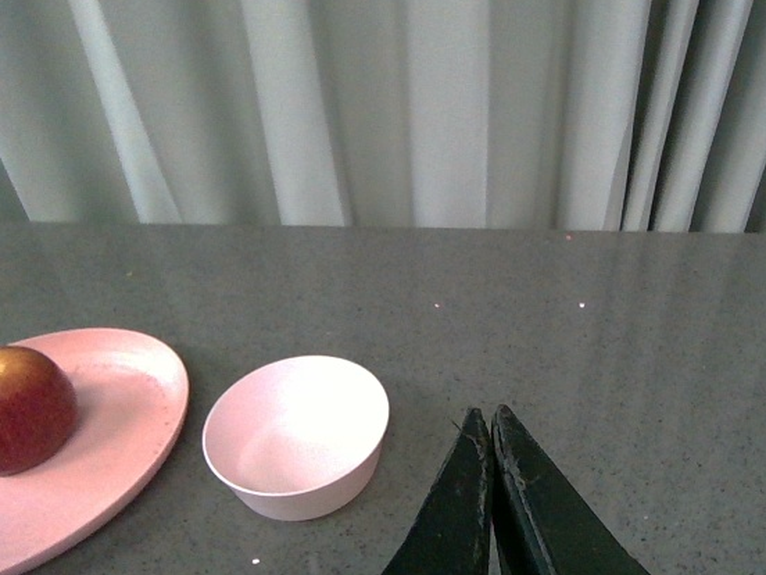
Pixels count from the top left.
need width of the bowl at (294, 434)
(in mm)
121 mm
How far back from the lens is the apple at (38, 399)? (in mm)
373 mm
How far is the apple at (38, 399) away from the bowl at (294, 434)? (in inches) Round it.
7 in
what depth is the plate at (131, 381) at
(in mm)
454 mm
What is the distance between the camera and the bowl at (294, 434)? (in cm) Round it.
41 cm
